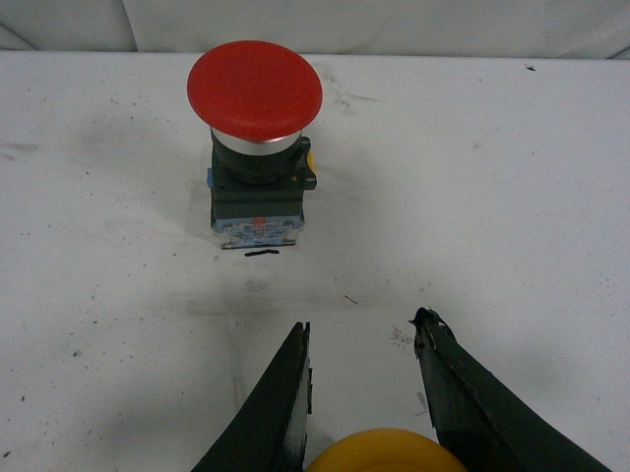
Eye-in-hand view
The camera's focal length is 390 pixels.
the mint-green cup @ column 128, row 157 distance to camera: Not in this picture
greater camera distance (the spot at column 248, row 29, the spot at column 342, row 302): The spot at column 248, row 29
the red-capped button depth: 0.11 m
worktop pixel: column 512, row 186
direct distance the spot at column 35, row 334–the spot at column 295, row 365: 0.11 m
